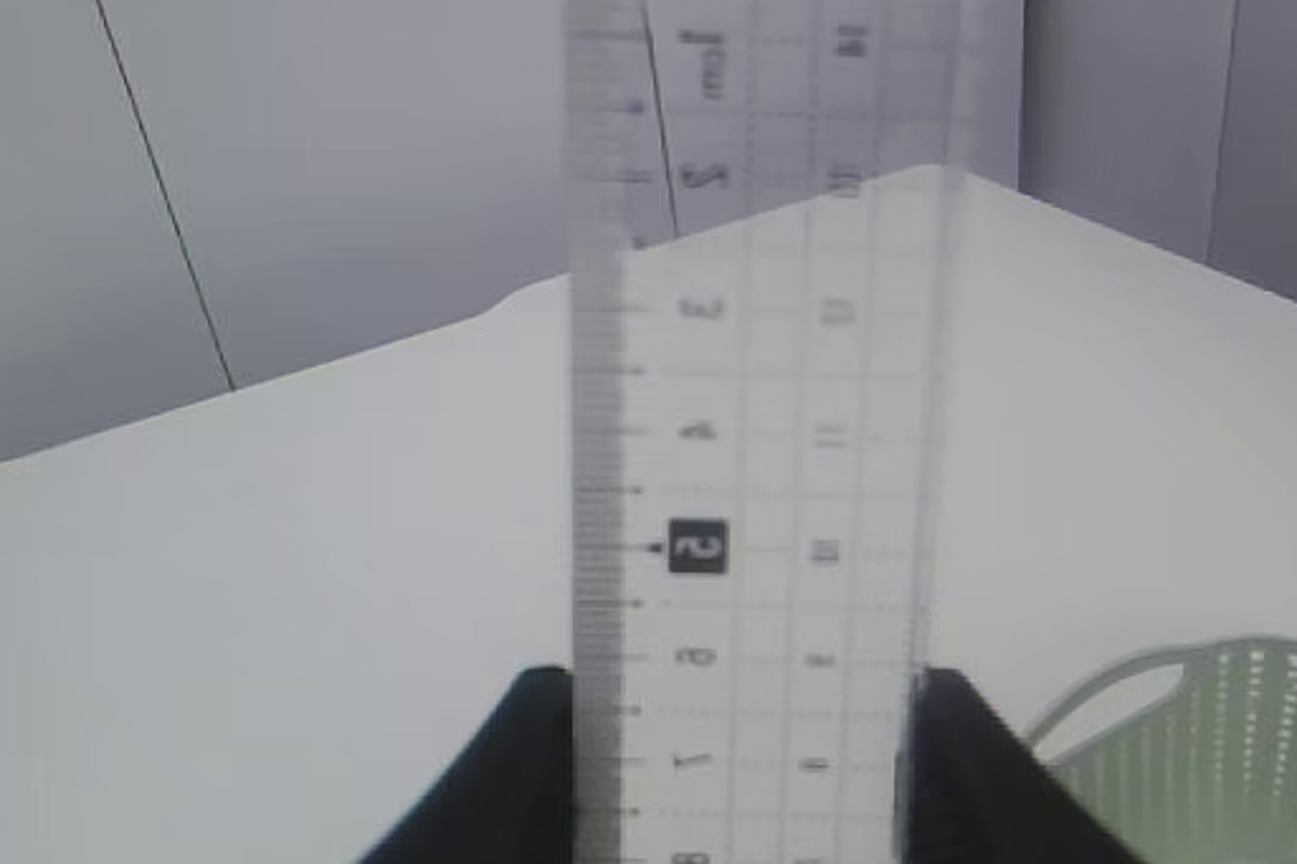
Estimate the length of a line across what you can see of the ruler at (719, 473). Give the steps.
Real size ≈ 3.1 cm
Opposite edges: (573, 473), (930, 473)
Size in pixels = 930 − 573 = 357 px
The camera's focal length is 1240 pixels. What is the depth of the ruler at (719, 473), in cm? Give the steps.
Depth = focal length × real size ÷ size in pixels = 1240 × 3.1 ÷ 357 = 10.8 cm
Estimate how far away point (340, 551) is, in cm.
68.7
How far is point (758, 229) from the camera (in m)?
0.104
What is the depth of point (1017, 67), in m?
1.243
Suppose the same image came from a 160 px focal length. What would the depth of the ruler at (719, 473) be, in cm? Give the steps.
Depth = focal length × real size ÷ size in pixels = 160 × 3.1 ÷ 357 = 1.4 cm
